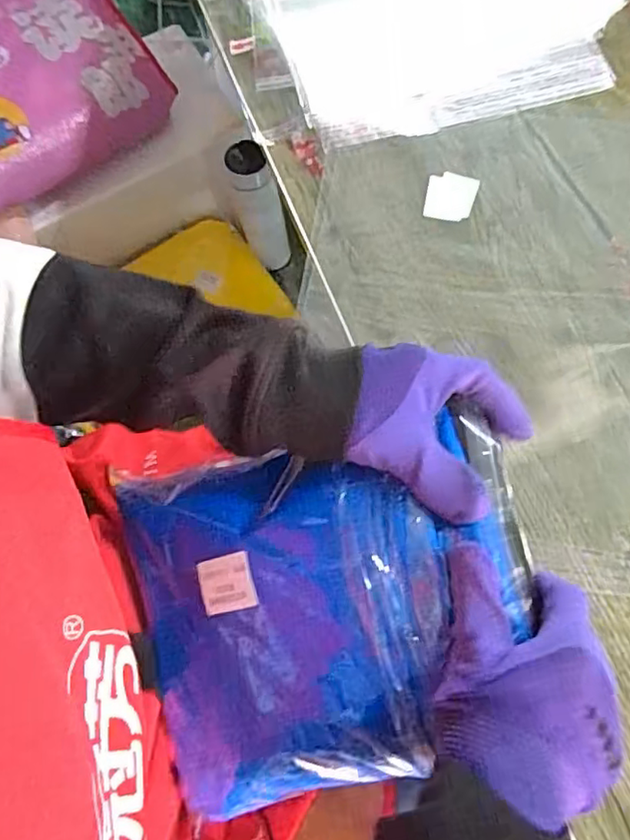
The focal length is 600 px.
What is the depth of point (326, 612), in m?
0.318
